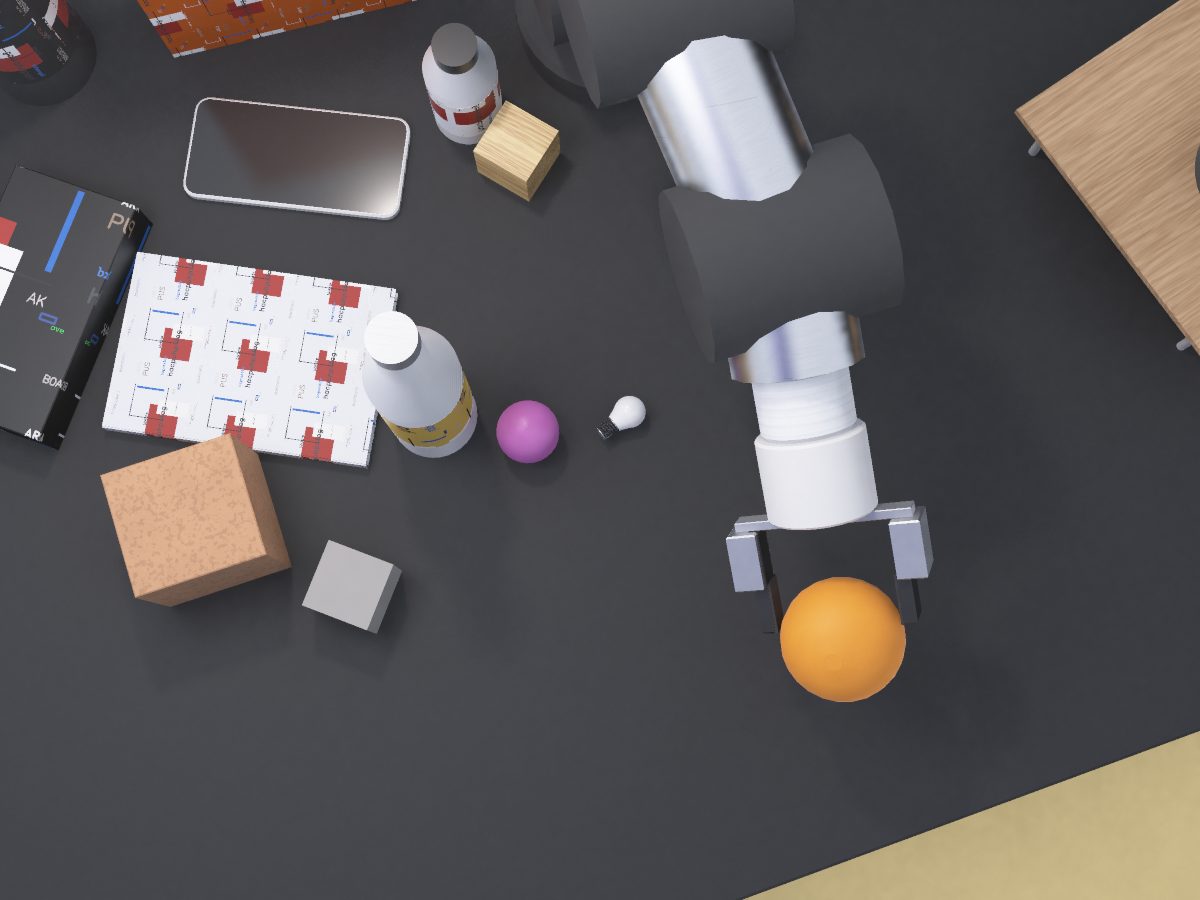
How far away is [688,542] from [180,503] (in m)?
0.34

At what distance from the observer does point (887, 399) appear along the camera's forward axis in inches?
43.91

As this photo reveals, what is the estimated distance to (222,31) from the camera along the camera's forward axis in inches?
44.72

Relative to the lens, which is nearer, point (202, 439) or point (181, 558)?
point (181, 558)

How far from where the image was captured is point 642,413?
3.596 feet

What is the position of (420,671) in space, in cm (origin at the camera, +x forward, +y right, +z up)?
(108.5, -12.2, -15.0)

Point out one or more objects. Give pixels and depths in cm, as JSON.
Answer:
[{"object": "ball", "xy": [527, 431], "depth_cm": 106.9}, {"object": "bottle", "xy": [461, 83], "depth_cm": 105.5}]

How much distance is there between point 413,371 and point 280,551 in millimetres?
218

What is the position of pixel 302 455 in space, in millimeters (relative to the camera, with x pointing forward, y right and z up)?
(1097, -204, -4)

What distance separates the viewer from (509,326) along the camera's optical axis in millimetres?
1124

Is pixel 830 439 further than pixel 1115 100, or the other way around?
pixel 1115 100

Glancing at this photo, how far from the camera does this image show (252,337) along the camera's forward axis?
3.642 feet

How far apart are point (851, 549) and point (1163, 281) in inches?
10.75

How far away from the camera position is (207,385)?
1.10 metres

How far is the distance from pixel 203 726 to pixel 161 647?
6.1cm

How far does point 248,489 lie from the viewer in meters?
1.02

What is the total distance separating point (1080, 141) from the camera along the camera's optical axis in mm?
1081

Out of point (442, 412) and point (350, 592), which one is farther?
point (350, 592)
